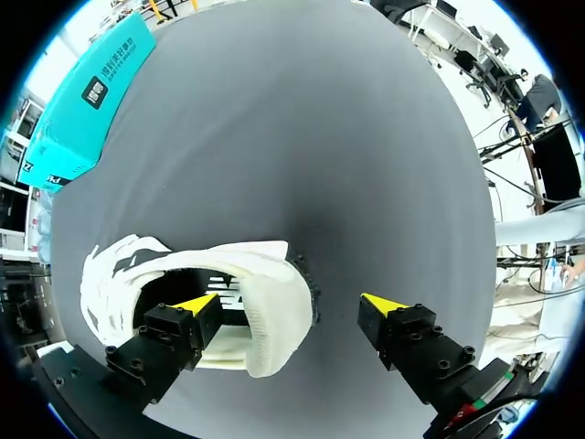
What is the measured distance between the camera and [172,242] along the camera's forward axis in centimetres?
18.4

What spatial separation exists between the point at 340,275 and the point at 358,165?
11.9 centimetres

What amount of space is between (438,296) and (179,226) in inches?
12.57

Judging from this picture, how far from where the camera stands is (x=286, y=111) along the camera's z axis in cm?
20.4

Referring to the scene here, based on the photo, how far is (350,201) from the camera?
190 mm

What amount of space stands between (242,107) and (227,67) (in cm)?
10.9

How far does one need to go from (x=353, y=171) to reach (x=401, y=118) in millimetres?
125

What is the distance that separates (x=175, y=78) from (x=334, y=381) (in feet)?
1.663

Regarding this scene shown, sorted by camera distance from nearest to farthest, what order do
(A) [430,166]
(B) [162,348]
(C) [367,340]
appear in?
(B) [162,348], (C) [367,340], (A) [430,166]

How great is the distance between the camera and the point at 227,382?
165mm

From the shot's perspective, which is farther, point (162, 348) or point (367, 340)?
point (367, 340)

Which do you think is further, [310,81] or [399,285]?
[310,81]

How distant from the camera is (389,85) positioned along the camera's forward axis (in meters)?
0.214

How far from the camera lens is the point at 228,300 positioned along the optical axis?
0.430 ft

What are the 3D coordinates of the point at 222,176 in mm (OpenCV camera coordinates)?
(-73, -52, 193)

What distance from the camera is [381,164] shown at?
0.196 metres

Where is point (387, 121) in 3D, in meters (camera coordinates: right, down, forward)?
(0.126, -0.135, 0.204)

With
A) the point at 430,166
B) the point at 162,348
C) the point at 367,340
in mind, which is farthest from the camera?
the point at 430,166

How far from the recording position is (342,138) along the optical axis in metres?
0.199

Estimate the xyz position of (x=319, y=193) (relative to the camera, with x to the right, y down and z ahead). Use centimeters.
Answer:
(2.9, -3.1, 19.1)

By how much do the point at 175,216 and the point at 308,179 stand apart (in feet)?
0.493

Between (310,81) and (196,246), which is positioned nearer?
(196,246)

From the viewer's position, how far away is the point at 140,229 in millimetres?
185
